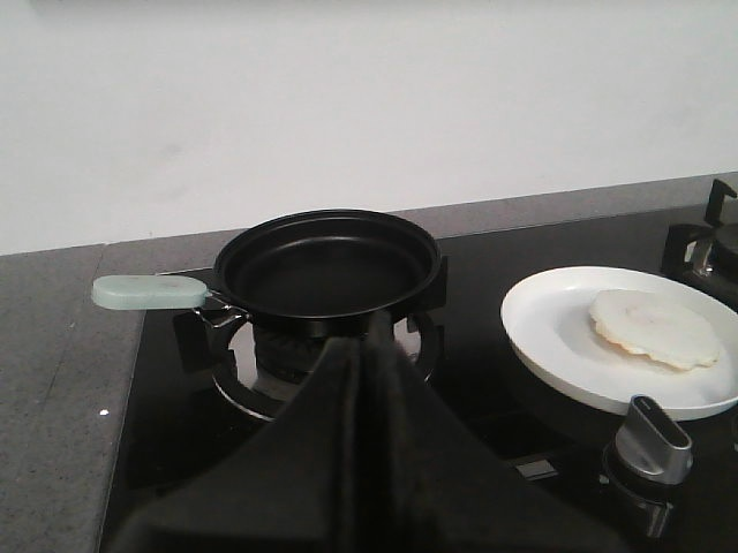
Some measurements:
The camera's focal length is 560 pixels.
distance from camera to pixel (29, 58) = 55 centimeters
pixel (701, 523) z-depth = 31 centimeters
estimated 3D distance, pixel (459, 167) to pixel (540, 372) = 37 centimeters
estimated depth of pixel (411, 498) = 7 centimeters
range to pixel (303, 154) = 66 centimeters
extra camera distance pixel (459, 167) compared to pixel (540, 372) = 32 centimeters
pixel (701, 523)–pixel (411, 498) distance = 33 centimeters
pixel (516, 236) distance to camera = 65 centimeters
